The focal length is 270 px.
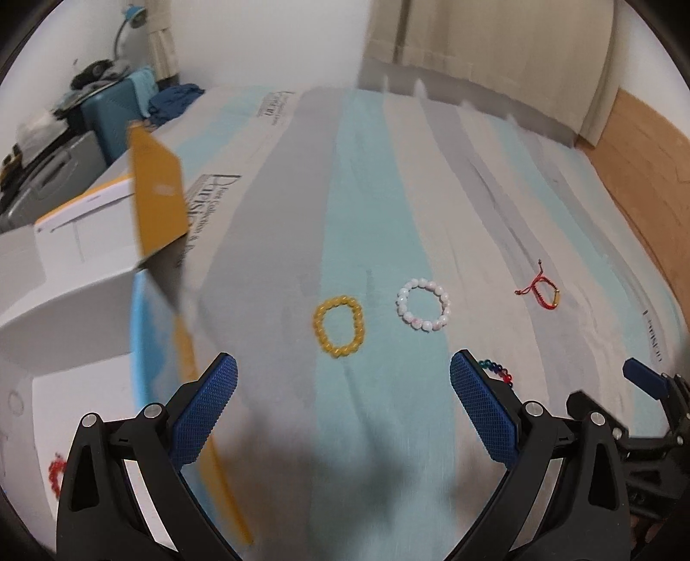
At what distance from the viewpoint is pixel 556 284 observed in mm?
357

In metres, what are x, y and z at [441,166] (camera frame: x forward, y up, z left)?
(0.568, 0.285, -0.239)

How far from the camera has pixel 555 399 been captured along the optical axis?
0.237m

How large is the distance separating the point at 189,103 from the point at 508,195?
45.30 inches

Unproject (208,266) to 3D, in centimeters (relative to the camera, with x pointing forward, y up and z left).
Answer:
(31.8, 2.2, 17.7)

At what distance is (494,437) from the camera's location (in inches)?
2.49

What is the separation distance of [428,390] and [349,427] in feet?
0.293

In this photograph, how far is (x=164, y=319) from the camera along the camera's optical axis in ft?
0.620

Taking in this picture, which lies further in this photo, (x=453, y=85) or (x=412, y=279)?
(x=453, y=85)

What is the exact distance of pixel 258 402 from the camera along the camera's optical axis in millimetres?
227

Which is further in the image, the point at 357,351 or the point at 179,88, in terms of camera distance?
the point at 179,88

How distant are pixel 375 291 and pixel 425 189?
289 millimetres

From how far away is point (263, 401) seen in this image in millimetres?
228

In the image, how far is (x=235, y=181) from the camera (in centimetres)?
45.7

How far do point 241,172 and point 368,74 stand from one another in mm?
788

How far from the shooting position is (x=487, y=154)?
66.6 cm

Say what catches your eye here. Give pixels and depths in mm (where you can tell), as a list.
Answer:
- yellow lid (158,190): 212 mm
- red cord bracelet (544,290)
- yellow bead bracelet (339,326)
- white bead bracelet (424,304)
- striped bed sheet (380,181): 487 mm

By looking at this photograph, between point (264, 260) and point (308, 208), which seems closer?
point (264, 260)
